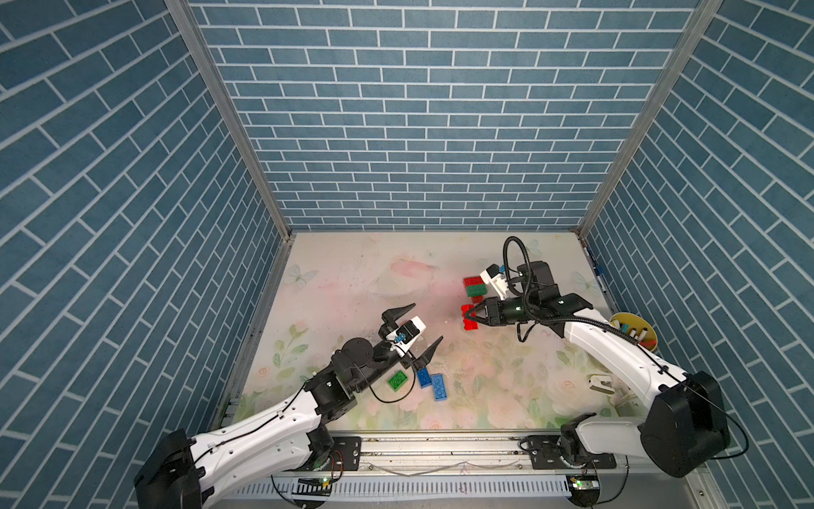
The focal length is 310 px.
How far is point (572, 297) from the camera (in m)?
0.620
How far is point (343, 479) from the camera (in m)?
0.724
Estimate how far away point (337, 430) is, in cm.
79.3
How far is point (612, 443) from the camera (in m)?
0.563
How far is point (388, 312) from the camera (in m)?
0.663
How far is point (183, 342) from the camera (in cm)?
73.2
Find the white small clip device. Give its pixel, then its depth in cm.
(597, 381), 84.4 cm
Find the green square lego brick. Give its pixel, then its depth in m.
(397, 381), 0.852 m
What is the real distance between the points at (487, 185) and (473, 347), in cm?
55.9
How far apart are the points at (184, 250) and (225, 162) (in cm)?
30.5
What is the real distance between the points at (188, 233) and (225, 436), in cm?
51.0
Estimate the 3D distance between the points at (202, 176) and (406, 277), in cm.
64.6
